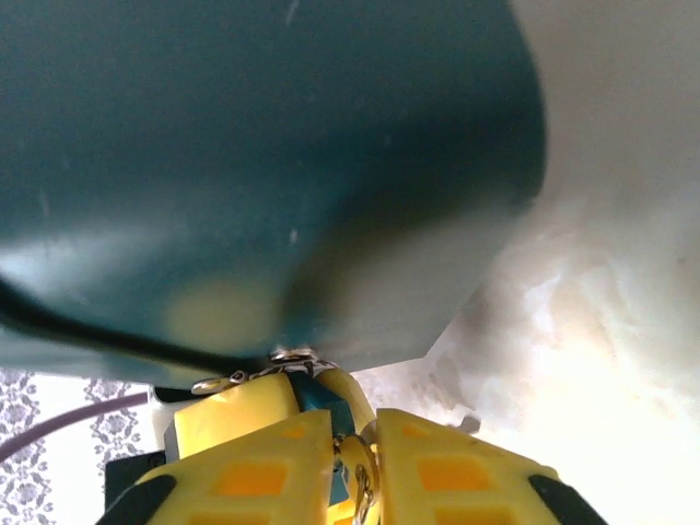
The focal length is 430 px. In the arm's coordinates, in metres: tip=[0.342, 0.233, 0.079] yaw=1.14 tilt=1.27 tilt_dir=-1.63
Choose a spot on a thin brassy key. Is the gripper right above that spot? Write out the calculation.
Thin brassy key: at (356, 462)
Going straight down, the gripper lands at: (608, 345)
Gap right in the picture ≈ 0.005 m, after correcting for the viewing angle (in raw pixels, the point is left of the landing spot)
Gap up in the picture ≈ -0.008 m
Picture right, in the arm's axes = (cos(yaw), sin(yaw)) = (cos(1.14), sin(1.14)) = (0.418, 0.909)
Picture up, in the arm's axes = (-sin(yaw), cos(yaw)) = (-0.909, 0.418)
Move = gap right · picture right + gap up · picture up = 0.005 · (0.418, 0.909) + (-0.008) · (-0.909, 0.418) = (0.009, 0.001) m
Goal = tip + move = (0.342, 0.233) + (0.009, 0.001) = (0.351, 0.234) m
Distance to move = √(0.009² + 0.001²) = 0.009 m
Lined up (within 0.02 m)? 0.009 < 0.02, so yes
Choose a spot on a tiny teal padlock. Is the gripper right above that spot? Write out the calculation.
Tiny teal padlock: at (318, 400)
Going straight down, the gripper lands at: (608, 345)
Gap right in the picture ≈ -0.009 m
Gap up in the picture ≈ -0.002 m
Picture right, in the arm's axes = (cos(yaw), sin(yaw)) = (cos(1.14), sin(1.14)) = (0.418, 0.909)
Picture up, in the arm's axes = (-sin(yaw), cos(yaw)) = (-0.909, 0.418)
Move = gap right · picture right + gap up · picture up = -0.009 · (0.418, 0.909) + (-0.002) · (-0.909, 0.418) = (-0.002, -0.009) m
Goal = tip + move = (0.342, 0.233) + (-0.002, -0.009) = (0.340, 0.224) m
Distance to move = √((-0.002)² + (-0.009)²) = 0.009 m
Lined up (within 0.02 m)? 0.009 < 0.02, so yes
